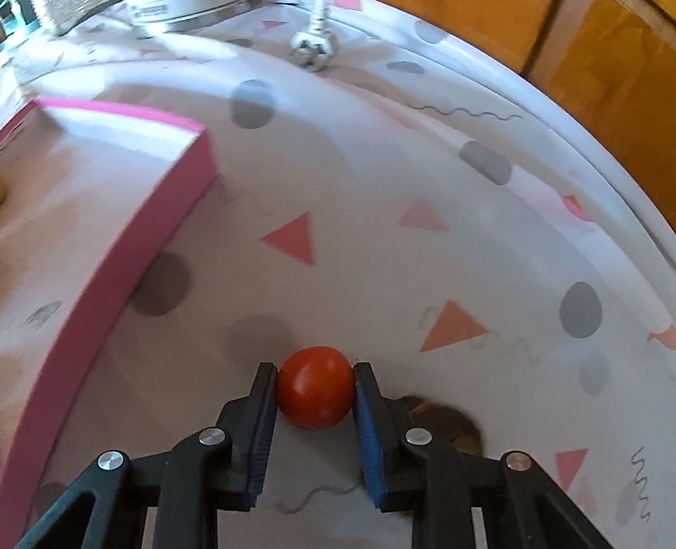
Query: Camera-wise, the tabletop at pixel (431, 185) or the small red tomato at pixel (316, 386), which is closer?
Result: the small red tomato
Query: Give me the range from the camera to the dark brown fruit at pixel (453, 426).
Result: 106 mm
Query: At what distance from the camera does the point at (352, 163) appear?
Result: 171 mm
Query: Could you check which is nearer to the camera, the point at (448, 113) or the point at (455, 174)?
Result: the point at (455, 174)
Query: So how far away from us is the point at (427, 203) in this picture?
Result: 168 mm
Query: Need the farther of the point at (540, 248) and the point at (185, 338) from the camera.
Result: the point at (540, 248)
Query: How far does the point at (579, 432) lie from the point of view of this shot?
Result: 131 mm
